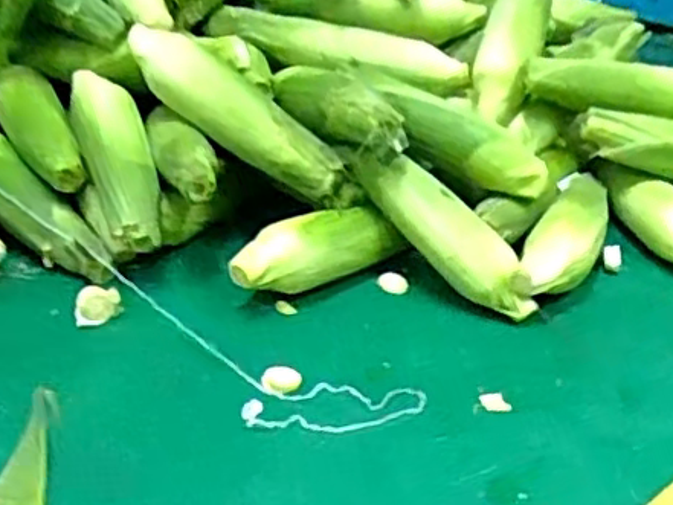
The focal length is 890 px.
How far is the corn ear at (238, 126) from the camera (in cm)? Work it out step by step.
Edges: (128, 33), (345, 201)
Actual span ~ 24.5 cm
Span in the image = sqrt((345 - 128)**2 + (201 - 33)**2) = 274 px
Depth = focal length * actual span / span in the image = 890 * 24.5 / 274 = 79.6 cm
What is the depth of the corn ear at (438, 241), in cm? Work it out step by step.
Edges: (355, 155), (521, 321)
Actual span ~ 20.2 cm
Span in the image = sqrt((521 - 355)**2 + (321 - 155)**2) = 235 px
Depth = focal length * actual span / span in the image = 890 * 20.2 / 235 = 76.5 cm
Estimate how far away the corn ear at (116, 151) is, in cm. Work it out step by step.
Edges: (91, 71), (141, 254)
Actual span ~ 16.7 cm
Span in the image = sqrt((141 - 91)**2 + (254 - 71)**2) = 190 px
Depth = focal length * actual span / span in the image = 890 * 16.7 / 190 = 78.2 cm
